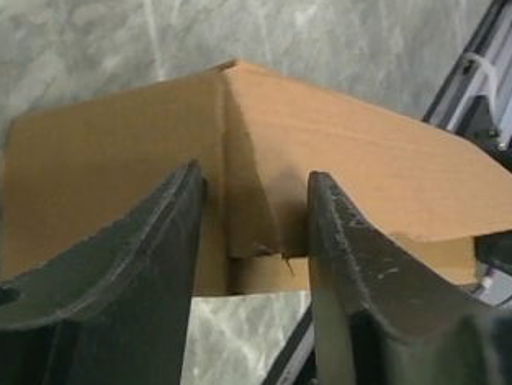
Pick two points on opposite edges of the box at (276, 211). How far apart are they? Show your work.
Real size: about 5.5 cm
Edge pixels: (276, 72), (276, 292)
Size in the image = 292 - 72 = 220 px
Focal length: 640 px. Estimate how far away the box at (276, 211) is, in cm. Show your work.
Depth = focal length * real size / size in the image = 640 * 5.5 / 220 = 16.0 cm
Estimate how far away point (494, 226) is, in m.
0.228
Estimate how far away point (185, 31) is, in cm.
27.5
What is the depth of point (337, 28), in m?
0.382
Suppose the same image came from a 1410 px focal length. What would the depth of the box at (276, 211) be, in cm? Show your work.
Depth = focal length * real size / size in the image = 1410 * 5.5 / 220 = 35.2 cm
